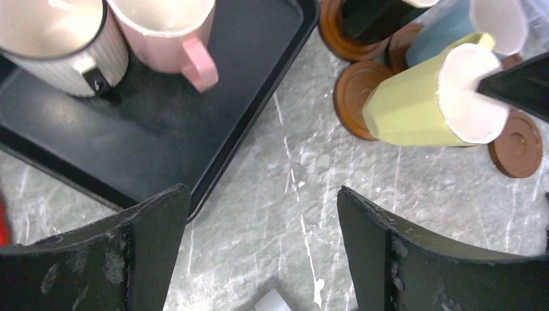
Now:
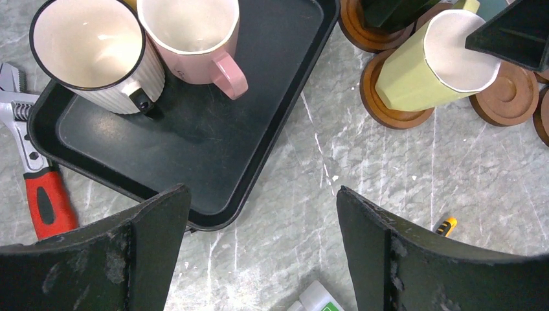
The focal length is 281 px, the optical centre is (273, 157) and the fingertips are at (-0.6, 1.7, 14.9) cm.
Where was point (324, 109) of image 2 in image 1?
[296, 113]
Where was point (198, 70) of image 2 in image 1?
[165, 56]
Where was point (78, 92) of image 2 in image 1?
[20, 63]
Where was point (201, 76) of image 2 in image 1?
[169, 62]
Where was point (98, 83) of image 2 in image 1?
[46, 53]
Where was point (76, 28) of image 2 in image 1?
out of view
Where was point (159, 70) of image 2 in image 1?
[122, 52]
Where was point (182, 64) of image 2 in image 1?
[148, 47]
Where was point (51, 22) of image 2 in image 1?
out of view
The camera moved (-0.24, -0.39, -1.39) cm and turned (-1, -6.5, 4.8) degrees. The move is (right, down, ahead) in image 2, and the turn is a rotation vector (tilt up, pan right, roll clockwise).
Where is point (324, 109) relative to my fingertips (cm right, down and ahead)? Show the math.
Match in image 1: (296, 113)
Lens distortion: small
Corrected for the turn = (296, 113) rotated by (1, 6.5, -4.8) degrees = (325, 104)
Parallax in y = 104 − 109 = -5 px, too small to triangulate
Estimated depth ≈ 36.3 cm
Right of the camera = (x − centre x) × depth / focal length = (324 − 273) × 36.3 / 281 = 6.6 cm
Down from the camera = (y − centre y) × depth / focal length = (109 − 157) × 36.3 / 281 = -6.2 cm
Offset = (right, down, depth) − fingertips = (6.6, -6.2, 36.3) − (-0.6, 1.7, 14.9) = (7.2, -7.9, 21.4) cm
Would closing now pinch that exact spot? no
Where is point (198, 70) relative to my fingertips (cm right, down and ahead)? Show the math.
Match in image 1: (165, 56)
Lens distortion: small
Corrected for the turn = (165, 56) rotated by (1, 6.5, -4.8) degrees = (192, 62)
Parallax in y = 62 − 70 = -8 px, too small to triangulate
Estimated depth ≈ 26.3 cm
Right of the camera = (x − centre x) × depth / focal length = (198 − 273) × 26.3 / 281 = -7.0 cm
Down from the camera = (y − centre y) × depth / focal length = (70 − 157) × 26.3 / 281 = -8.1 cm
Offset = (right, down, depth) − fingertips = (-7.0, -8.1, 26.3) − (-0.6, 1.7, 14.9) = (-6.4, -9.8, 11.4) cm
Would closing now pinch that exact spot? no
